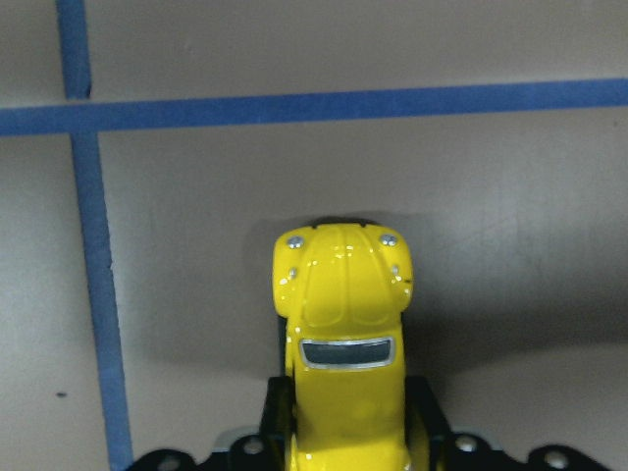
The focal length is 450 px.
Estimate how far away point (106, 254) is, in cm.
17.6
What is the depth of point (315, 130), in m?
0.171
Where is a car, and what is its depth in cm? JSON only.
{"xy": [340, 274], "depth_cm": 14.5}
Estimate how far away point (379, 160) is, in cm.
17.3
